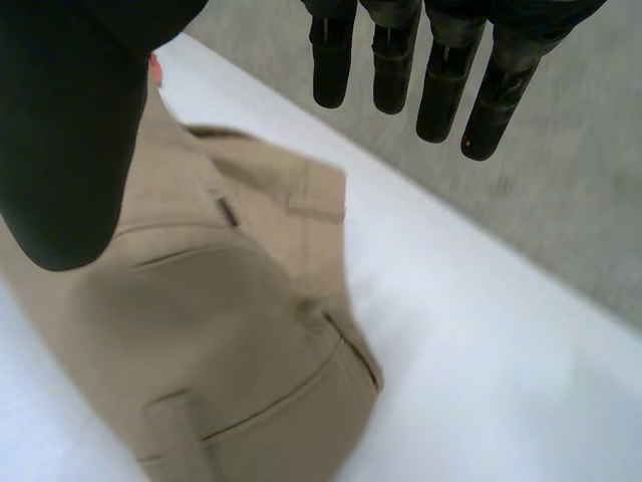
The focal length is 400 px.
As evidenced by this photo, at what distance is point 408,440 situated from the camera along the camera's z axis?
25.2 centimetres

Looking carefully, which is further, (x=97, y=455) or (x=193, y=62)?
(x=193, y=62)

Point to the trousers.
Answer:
(221,331)

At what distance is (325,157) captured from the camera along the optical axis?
616 mm

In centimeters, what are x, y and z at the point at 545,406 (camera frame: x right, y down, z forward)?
(20.0, 14.8, 34.3)

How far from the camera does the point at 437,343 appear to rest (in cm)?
34.9

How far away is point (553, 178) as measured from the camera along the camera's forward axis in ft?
1.805

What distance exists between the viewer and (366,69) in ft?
2.191

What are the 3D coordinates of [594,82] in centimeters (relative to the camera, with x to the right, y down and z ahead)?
(35.5, -19.9, 50.2)

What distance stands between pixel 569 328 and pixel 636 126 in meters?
0.267

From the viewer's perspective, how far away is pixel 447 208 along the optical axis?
2.110ft

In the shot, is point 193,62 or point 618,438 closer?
point 618,438

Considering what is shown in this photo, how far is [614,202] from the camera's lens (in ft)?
1.697

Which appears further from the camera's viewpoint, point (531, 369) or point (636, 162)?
point (636, 162)

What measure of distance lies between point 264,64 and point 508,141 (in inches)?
19.02

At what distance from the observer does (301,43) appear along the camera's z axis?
727 mm

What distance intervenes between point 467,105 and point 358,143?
0.193 metres

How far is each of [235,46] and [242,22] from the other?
0.048 m
